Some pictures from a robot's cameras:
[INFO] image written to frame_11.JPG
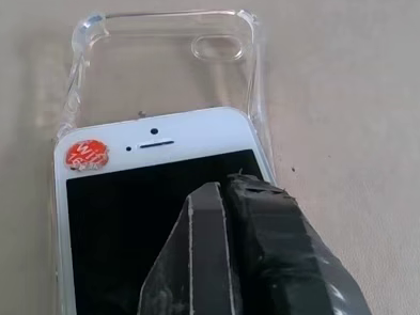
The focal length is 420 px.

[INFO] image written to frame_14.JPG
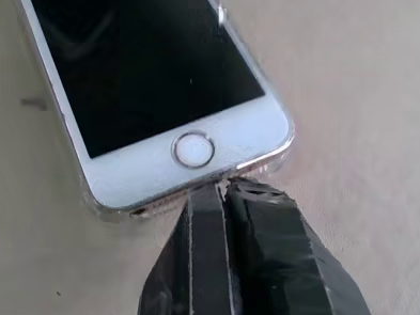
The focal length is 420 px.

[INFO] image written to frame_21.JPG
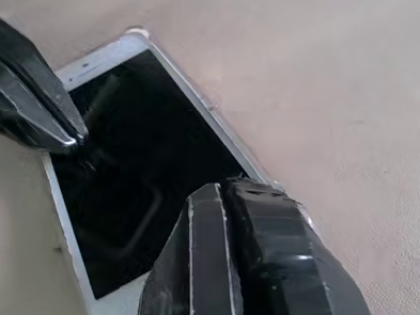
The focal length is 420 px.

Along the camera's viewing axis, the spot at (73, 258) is 0.124 m out.
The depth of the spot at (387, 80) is 0.149 m.
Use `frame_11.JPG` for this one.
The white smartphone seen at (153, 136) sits 0.123 m from the camera.
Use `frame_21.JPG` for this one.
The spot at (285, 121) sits 0.147 m from the camera.
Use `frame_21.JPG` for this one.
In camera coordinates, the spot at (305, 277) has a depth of 0.062 m.
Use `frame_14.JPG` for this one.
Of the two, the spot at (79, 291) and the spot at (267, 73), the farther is the spot at (267, 73).
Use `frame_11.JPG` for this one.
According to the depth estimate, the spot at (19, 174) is 0.122 m from the camera.
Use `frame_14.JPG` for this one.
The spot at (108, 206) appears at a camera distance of 0.105 m.
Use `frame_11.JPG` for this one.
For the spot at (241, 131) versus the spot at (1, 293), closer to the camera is the spot at (1, 293).
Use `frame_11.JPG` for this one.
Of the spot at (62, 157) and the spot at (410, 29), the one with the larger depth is the spot at (410, 29).
